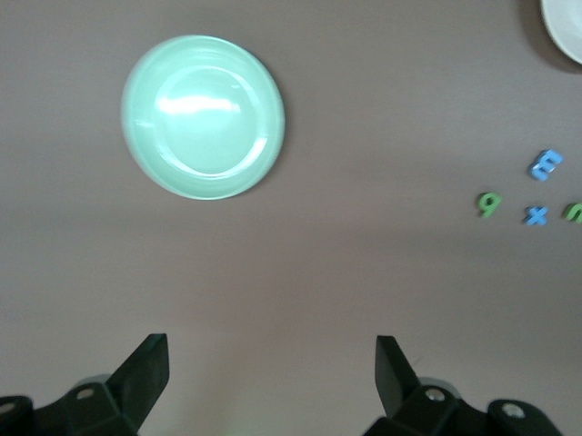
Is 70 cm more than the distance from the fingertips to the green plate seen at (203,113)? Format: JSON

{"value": true}

